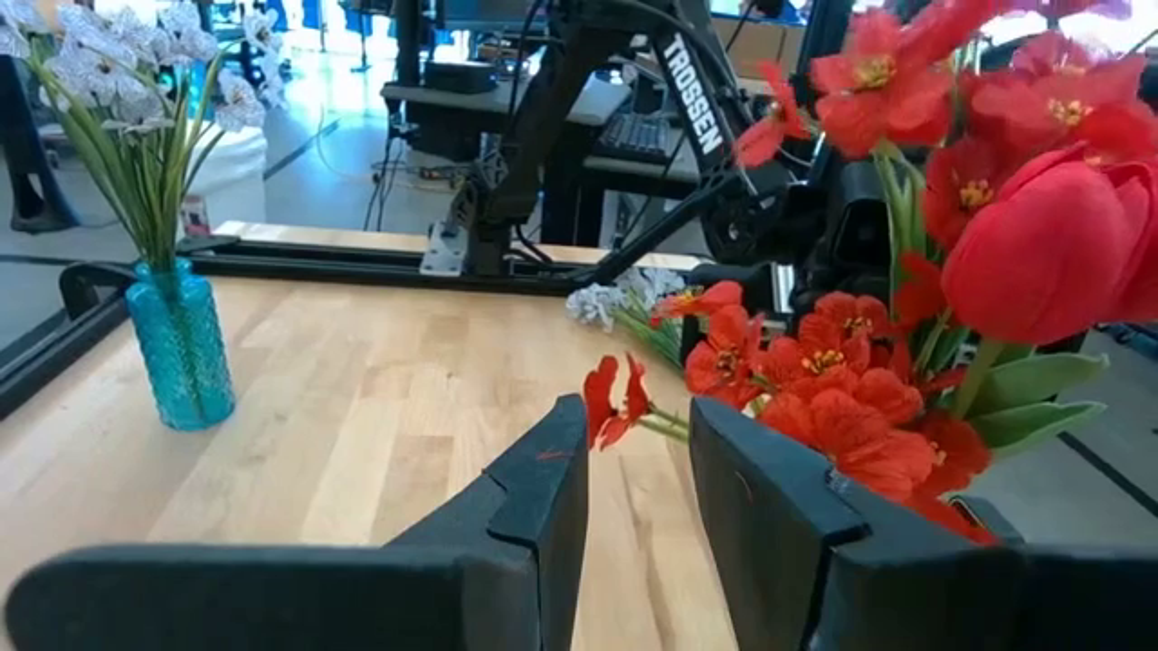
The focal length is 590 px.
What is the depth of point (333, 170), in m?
3.733
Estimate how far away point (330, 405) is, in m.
0.528
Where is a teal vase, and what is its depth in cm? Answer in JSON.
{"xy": [170, 295], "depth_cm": 43.5}
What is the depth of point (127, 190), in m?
0.380
